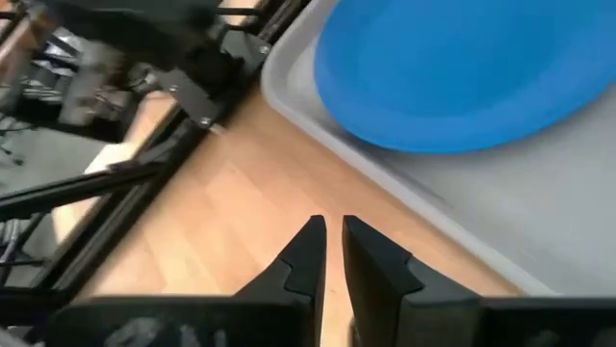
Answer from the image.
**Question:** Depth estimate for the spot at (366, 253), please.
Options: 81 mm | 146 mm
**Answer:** 81 mm

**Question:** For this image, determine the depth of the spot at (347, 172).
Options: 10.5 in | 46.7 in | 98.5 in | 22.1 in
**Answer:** 10.5 in

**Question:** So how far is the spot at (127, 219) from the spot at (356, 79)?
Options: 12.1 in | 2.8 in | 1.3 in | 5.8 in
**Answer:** 12.1 in

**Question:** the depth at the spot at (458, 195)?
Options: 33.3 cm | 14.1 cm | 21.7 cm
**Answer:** 21.7 cm

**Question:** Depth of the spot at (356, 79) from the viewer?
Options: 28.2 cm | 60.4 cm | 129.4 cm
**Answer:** 28.2 cm

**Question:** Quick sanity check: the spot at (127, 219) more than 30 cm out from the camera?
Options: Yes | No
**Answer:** Yes

